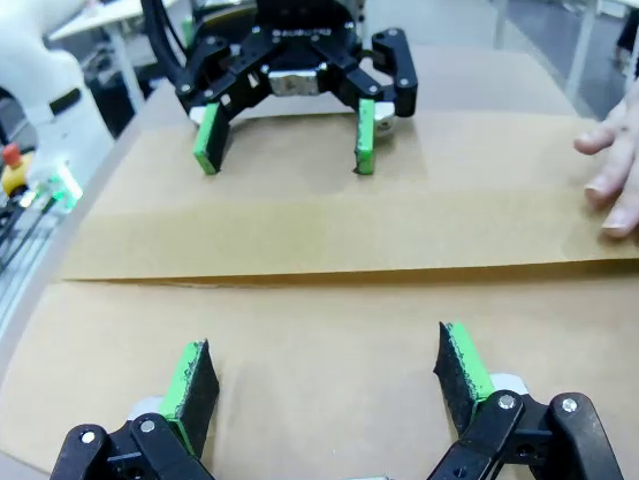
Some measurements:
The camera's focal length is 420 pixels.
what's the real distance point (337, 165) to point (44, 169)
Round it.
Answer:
about 56 centimetres
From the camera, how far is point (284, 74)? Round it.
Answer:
about 24 centimetres
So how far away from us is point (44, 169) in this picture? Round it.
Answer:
about 57 centimetres
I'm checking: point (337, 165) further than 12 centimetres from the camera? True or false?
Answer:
true
